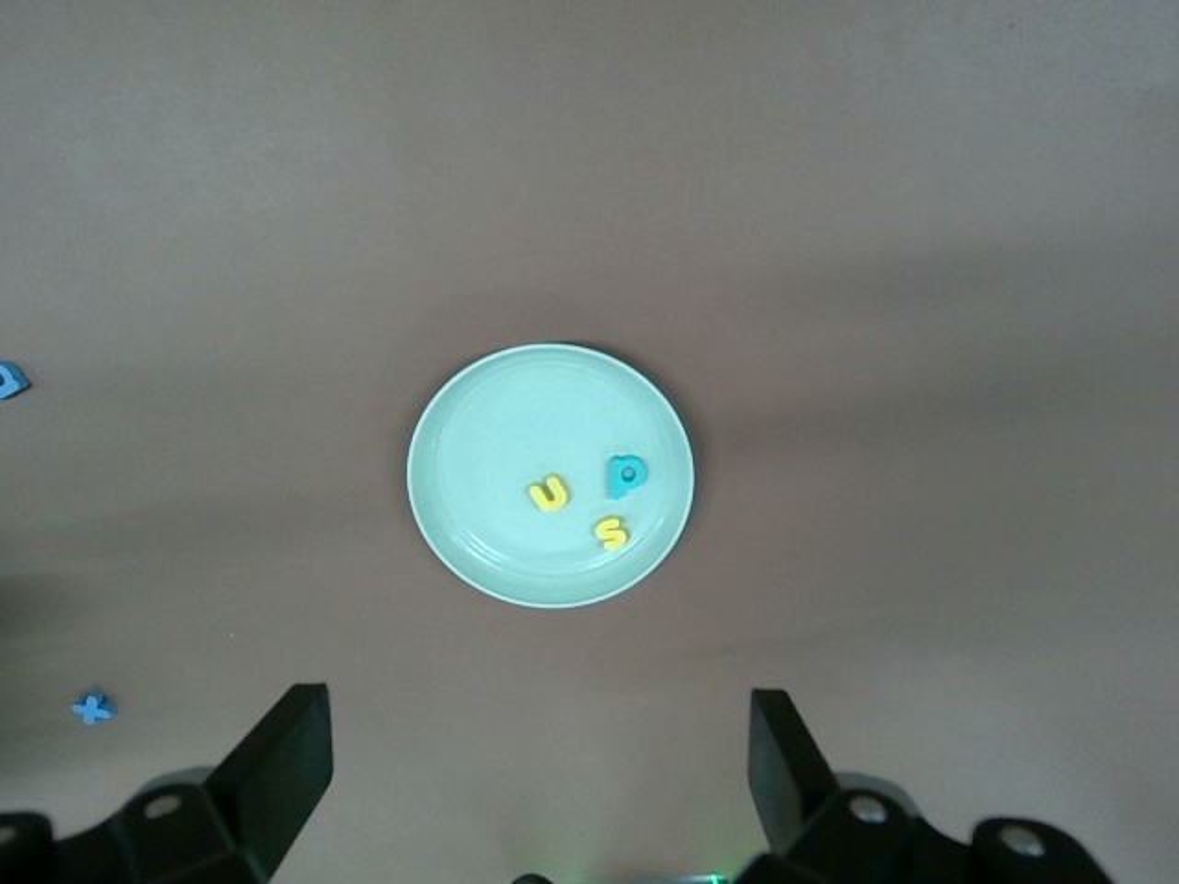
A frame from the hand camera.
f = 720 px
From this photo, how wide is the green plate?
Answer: 197 millimetres wide.
